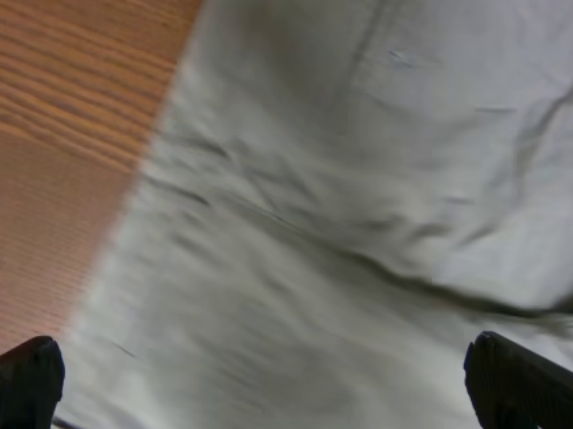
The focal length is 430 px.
How close are the fingertips to the cloth located at column 411, row 191, distance-wise? Answer in metres. -> 0.242 m.
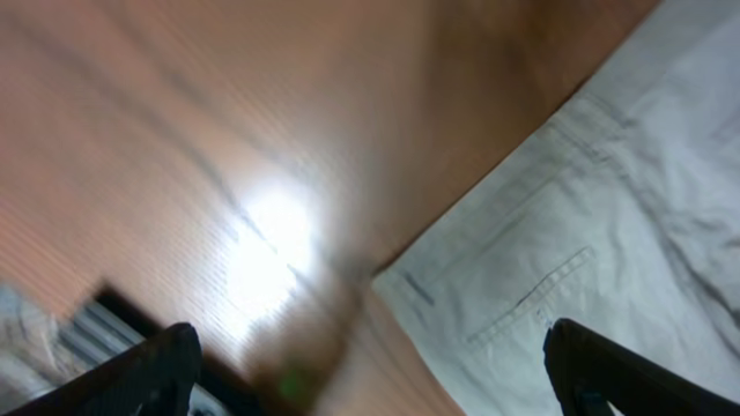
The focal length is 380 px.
How close are the fingertips to the white cloth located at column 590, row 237, distance-wise? Answer in metres. -> 0.294 m.
